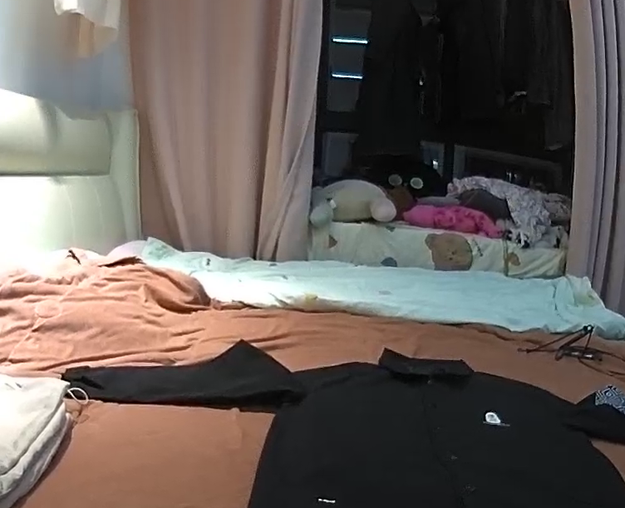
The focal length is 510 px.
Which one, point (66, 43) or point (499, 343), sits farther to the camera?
point (66, 43)

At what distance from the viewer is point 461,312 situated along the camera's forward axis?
136.9 centimetres

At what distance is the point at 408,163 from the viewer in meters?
2.388

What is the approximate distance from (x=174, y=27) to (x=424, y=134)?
123.1 cm

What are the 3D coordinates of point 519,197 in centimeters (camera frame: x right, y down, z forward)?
(91.2, -28.6, 214.9)

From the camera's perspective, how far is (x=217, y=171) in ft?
6.531

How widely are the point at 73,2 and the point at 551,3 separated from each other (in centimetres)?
199.7

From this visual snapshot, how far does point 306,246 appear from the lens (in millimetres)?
2054

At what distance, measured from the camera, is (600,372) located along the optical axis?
1051 mm

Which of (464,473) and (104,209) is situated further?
(104,209)

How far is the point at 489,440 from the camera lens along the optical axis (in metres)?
0.572

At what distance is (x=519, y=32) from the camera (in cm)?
214.7

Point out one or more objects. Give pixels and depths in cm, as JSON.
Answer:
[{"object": "brown bed sheet", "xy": [140, 491], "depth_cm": 46.0}, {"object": "black button-up shirt", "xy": [433, 466], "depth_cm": 50.8}]

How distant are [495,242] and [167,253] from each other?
1.318m

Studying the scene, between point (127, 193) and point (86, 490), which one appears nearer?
point (86, 490)

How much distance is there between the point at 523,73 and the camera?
7.252 ft

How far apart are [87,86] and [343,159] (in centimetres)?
123.8

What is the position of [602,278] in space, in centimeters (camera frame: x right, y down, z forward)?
(119.9, 3.6, 187.9)
